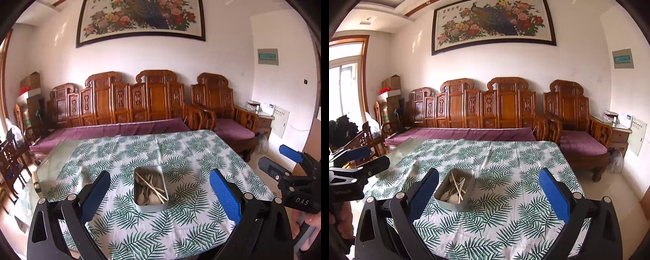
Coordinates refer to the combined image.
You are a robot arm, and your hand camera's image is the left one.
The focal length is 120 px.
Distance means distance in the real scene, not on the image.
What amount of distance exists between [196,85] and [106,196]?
159.4 centimetres

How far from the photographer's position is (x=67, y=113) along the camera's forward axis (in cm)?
140.0

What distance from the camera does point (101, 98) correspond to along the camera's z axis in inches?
56.56

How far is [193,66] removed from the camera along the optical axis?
1490 millimetres

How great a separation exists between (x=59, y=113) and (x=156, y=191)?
1.845m

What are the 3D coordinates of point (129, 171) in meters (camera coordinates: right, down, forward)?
(-0.154, 0.207, 0.579)

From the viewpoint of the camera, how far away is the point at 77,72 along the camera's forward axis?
51.20 inches

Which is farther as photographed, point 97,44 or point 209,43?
point 209,43

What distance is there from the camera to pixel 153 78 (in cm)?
146.9

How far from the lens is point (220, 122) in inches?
56.81

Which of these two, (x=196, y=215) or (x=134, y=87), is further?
(x=134, y=87)

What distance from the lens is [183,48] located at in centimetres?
137.8

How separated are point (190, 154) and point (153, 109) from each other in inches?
37.73

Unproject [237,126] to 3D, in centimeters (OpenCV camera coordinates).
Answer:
(96.4, -5.0, 134.0)

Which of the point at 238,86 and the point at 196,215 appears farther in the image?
the point at 238,86

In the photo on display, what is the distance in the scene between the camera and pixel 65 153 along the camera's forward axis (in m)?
0.689

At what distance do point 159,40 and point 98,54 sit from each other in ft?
2.692
